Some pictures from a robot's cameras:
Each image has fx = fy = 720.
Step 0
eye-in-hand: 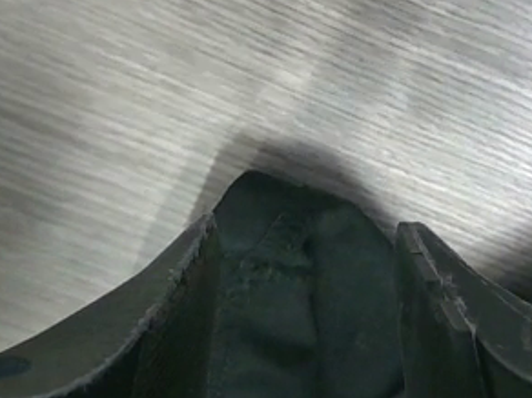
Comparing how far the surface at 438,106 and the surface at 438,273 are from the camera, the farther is the surface at 438,106.
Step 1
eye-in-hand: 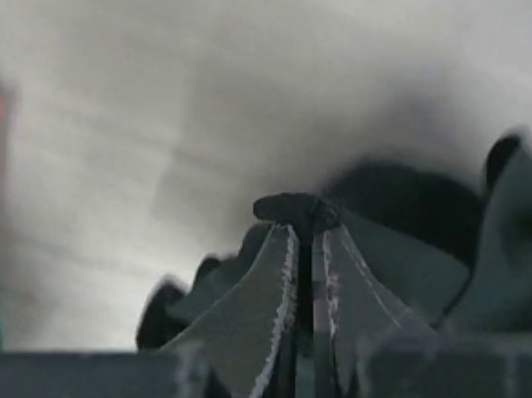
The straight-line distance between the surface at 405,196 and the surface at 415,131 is thirty-five millimetres.
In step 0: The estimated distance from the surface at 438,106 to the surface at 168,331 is ninety millimetres.
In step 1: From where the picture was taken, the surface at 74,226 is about three hundred sixty-five millimetres away.
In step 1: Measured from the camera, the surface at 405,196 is three hundred sixty-nine millimetres away.
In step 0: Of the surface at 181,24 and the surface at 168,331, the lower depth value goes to the surface at 168,331.
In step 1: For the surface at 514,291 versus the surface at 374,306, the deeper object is the surface at 514,291.
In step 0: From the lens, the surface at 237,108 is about one hundred seventy-three millimetres away.
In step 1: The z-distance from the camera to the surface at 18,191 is three hundred sixty millimetres.
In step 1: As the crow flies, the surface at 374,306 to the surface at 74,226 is two hundred eighty-eight millimetres.
